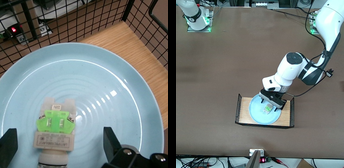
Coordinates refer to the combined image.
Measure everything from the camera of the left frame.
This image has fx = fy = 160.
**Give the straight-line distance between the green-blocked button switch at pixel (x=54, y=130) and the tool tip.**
roughly 1.9 cm

